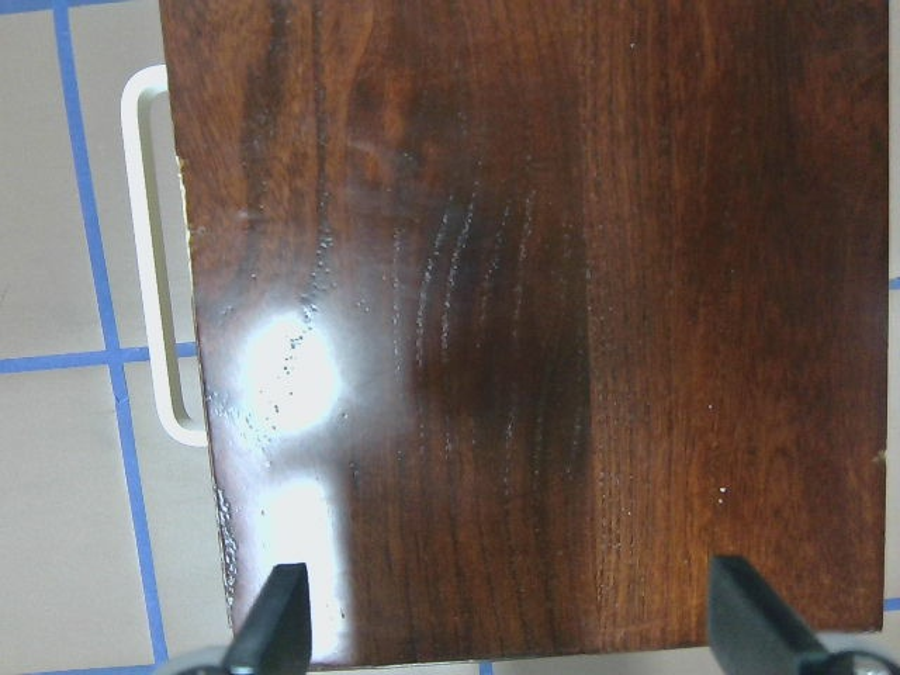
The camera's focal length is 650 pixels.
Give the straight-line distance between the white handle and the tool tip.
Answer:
250 millimeters
